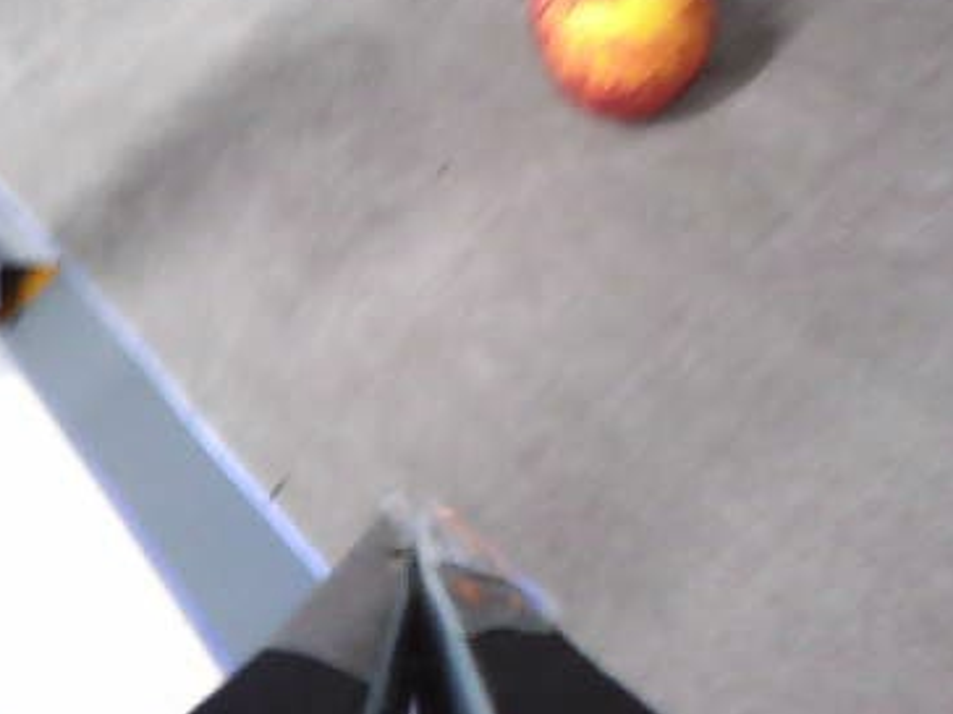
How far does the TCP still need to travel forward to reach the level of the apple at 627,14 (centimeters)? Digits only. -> 33.3
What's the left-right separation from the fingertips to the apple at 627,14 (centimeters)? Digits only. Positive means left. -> -7.9
